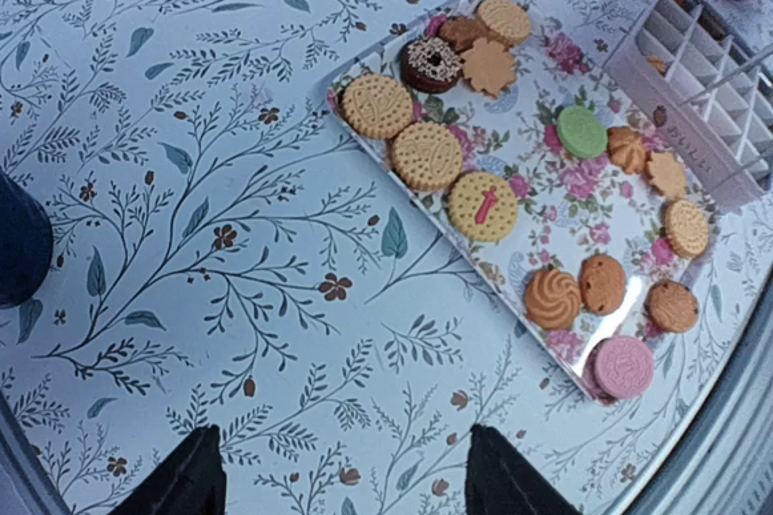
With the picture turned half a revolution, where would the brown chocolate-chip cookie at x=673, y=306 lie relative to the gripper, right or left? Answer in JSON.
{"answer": "left"}
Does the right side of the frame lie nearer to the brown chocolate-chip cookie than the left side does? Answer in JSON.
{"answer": "yes"}
